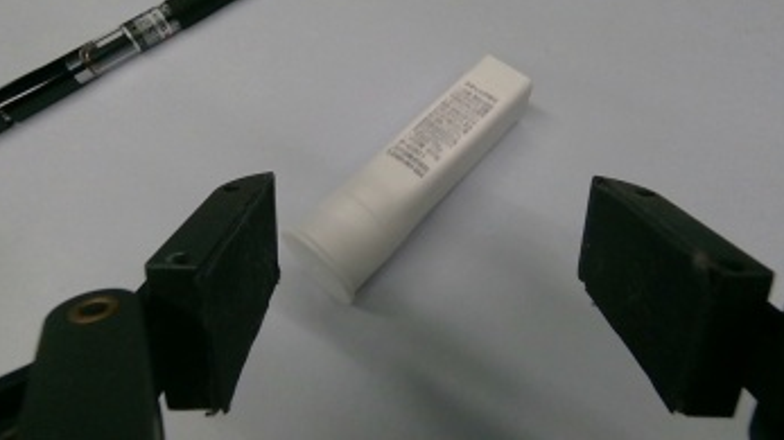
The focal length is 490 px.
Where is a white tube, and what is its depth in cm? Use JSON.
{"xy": [344, 242], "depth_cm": 12.5}
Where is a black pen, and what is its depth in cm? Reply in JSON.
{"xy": [1, 107], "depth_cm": 16.9}
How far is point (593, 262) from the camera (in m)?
0.094
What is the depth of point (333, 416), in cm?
12.6
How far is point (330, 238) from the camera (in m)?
0.125
